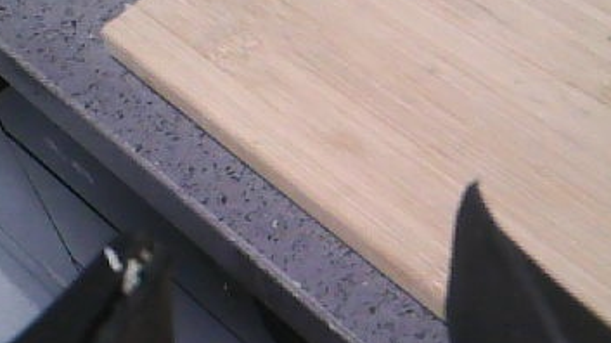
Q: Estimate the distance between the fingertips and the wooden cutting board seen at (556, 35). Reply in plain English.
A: roughly 27.7 cm
